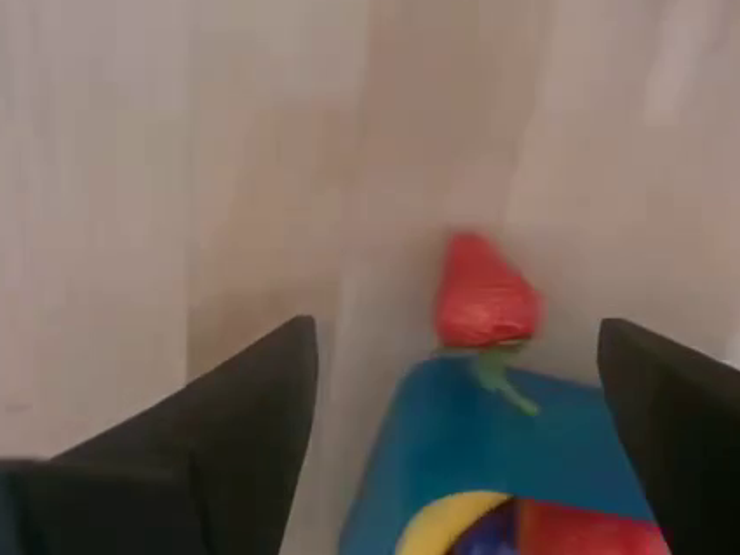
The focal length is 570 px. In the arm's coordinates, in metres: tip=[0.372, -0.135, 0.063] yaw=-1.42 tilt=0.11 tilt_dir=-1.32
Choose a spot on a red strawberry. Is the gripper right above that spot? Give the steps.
Red strawberry: pixel (490, 305)
Spot straight below the gripper: (400, 227)
Gap right in the picture ≈ 0.023 m
Gap up in the picture ≈ -0.016 m
Picture right, in the arm's axes = (cos(yaw), sin(yaw)) = (cos(-1.42), sin(-1.42)) = (0.150, -0.989)
Picture up, in the arm's axes = (-sin(yaw), cos(yaw)) = (0.989, 0.150)
Move = gap right · picture right + gap up · picture up = 0.023 · (0.150, -0.989) + (-0.016) · (0.989, 0.150) = (-0.012, -0.025) m
Target = tip + move = (0.372, -0.135) + (-0.012, -0.025) = (0.360, -0.160) m
Distance to move = √((-0.012)² + (-0.025)²) = 0.028 m
Lined up (within 0.02 m)? 0.028 ≥ 0.02, so no
